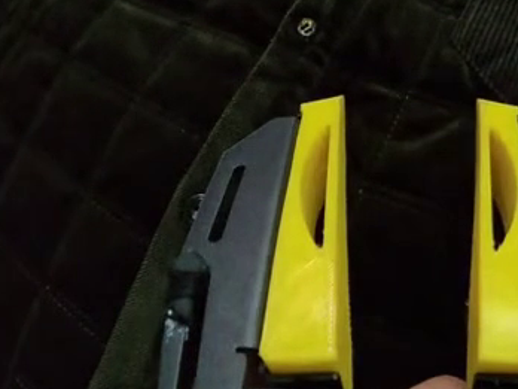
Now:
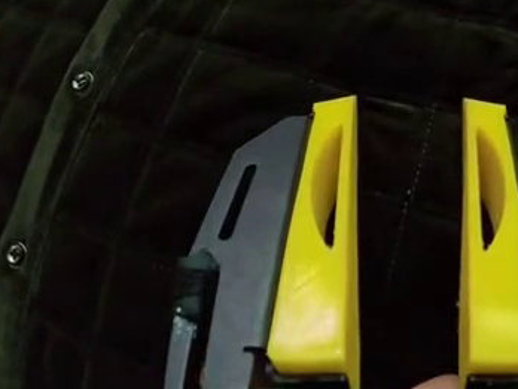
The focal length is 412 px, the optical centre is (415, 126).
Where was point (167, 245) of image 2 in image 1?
out of view
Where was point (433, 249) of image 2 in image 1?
out of view
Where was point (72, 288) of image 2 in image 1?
out of view
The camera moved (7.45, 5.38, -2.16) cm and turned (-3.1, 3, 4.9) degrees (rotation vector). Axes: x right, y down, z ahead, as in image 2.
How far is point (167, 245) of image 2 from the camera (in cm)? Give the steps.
In image 1: out of view, so can't triangulate
Estimated depth ≈ 14.3 cm
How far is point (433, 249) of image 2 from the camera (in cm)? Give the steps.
In image 1: out of view, so can't triangulate
Estimated depth ≈ 14.7 cm
